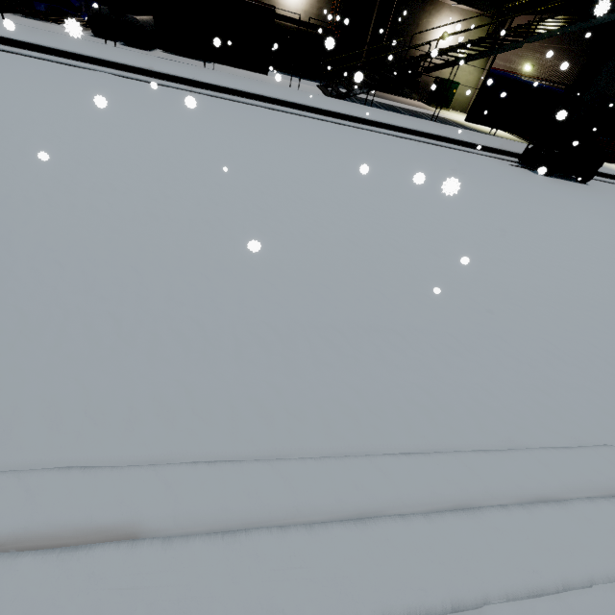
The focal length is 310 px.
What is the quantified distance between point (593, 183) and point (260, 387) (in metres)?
16.1

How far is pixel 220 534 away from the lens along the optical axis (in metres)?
1.41

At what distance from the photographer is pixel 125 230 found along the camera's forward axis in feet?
11.2

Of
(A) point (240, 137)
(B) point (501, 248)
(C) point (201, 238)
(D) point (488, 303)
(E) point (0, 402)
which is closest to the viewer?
(E) point (0, 402)

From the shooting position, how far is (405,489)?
1914 mm

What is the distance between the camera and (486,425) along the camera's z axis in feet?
8.20

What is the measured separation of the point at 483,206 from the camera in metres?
6.84

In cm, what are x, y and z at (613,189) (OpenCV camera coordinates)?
(1183, -455, 1188)

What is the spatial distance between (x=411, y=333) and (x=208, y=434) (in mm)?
2131

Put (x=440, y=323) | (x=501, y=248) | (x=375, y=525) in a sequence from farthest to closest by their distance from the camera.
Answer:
(x=501, y=248)
(x=440, y=323)
(x=375, y=525)

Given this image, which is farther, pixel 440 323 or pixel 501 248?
pixel 501 248

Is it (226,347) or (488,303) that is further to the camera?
(488,303)

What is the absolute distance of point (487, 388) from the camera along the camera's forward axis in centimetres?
279

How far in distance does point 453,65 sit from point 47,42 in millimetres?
14173

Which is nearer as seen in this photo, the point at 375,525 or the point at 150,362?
the point at 375,525

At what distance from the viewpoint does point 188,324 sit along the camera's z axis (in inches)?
104

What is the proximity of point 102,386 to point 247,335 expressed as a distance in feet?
3.55

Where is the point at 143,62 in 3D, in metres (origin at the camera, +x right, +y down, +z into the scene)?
(-5.03, -7.51, 9.45)

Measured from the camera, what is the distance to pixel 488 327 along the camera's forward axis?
3525mm

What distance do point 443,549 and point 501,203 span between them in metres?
7.88

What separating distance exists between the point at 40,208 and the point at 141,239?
1181 millimetres

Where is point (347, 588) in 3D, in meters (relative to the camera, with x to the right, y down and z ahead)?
(0.17, 1.22, 1.34)

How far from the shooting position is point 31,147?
4.40 meters
